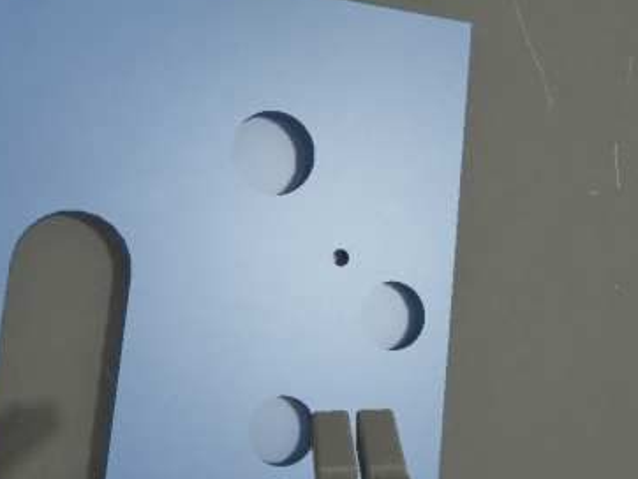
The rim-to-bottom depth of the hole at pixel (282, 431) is 7 mm.
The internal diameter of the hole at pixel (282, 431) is 17 mm.
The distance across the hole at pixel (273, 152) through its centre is 22 mm.
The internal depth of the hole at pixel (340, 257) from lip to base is 6 mm.
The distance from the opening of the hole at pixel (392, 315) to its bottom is 7 mm.
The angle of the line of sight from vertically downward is 17°.
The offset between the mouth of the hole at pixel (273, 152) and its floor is 9 mm.
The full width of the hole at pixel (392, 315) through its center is 18 mm.
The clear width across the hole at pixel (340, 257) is 5 mm.
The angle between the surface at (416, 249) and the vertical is 90°.
